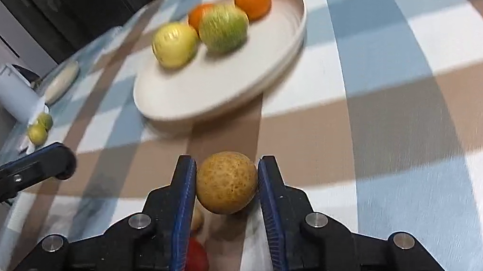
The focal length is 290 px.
width (the green-yellow fruit near [225, 28]) (centimeters) = 4.8
the red fruit near [195, 263] z distance from camera (centimeters) = 13.9
measured distance the white container near [14, 93] to the tan round fruit near [226, 182] (centimeters) = 116.8
the white container vs the tan round fruit near [226, 182] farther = white container
depth at the yellow fruit near [174, 44] (centimeters) = 30.4
